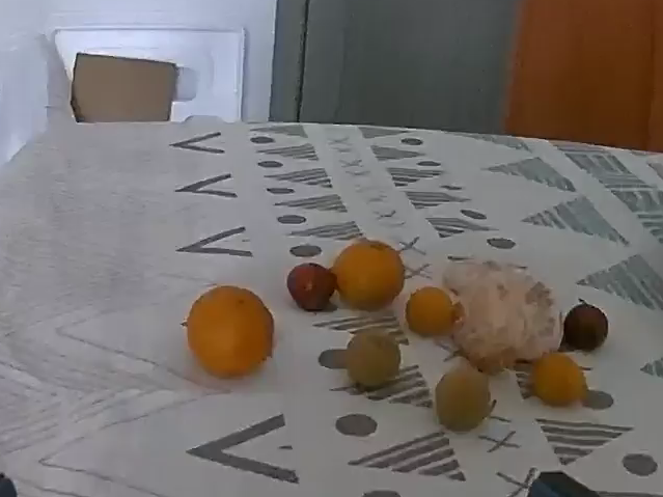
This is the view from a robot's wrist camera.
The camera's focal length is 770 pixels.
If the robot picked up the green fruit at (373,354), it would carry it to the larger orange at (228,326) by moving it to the left in the frame.
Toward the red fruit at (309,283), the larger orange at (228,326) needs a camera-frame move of 3.9 centimetres right, 2.0 centimetres up and 5.8 centimetres forward.
